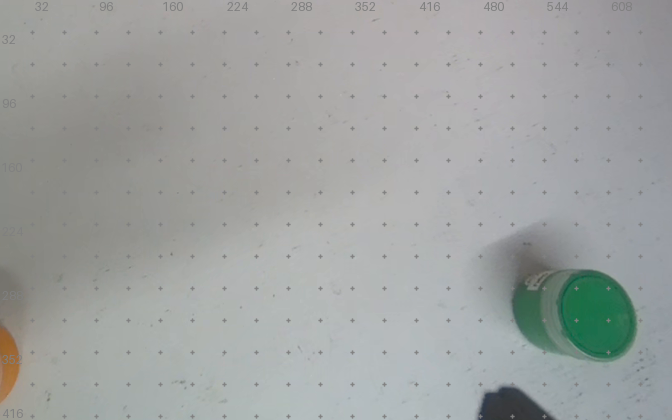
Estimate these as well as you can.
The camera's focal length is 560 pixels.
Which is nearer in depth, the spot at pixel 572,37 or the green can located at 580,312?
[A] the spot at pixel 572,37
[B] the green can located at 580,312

[B]

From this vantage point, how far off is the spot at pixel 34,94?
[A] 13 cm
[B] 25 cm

[B]

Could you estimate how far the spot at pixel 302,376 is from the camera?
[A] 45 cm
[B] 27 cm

[B]

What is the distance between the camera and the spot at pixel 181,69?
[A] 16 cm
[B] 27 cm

[B]

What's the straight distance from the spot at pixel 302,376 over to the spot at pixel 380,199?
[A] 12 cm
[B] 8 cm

[B]

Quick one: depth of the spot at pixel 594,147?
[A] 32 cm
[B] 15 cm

[A]

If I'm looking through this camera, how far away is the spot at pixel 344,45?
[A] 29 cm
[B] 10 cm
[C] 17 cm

[A]

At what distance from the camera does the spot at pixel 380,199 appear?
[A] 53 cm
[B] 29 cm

[B]

